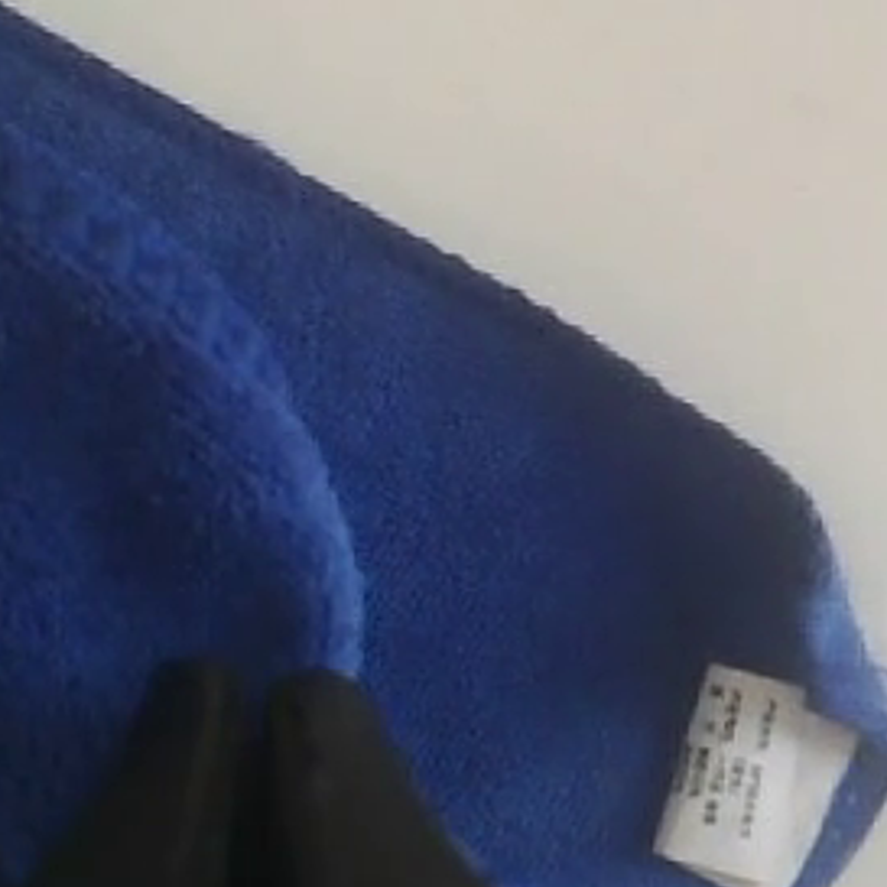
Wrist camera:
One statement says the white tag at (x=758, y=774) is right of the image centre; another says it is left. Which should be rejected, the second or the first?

the second

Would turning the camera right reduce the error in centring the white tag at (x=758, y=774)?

yes

